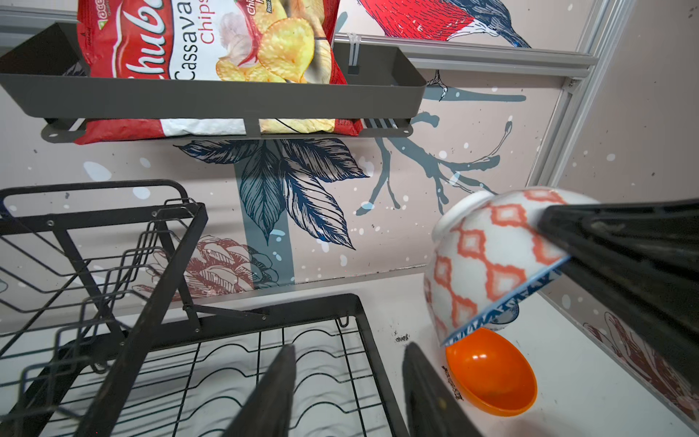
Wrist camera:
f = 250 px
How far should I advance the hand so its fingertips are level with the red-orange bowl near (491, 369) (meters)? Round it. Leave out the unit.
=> 0.16
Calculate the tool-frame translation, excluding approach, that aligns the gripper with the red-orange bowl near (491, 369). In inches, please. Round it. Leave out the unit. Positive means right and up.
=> +8, -10
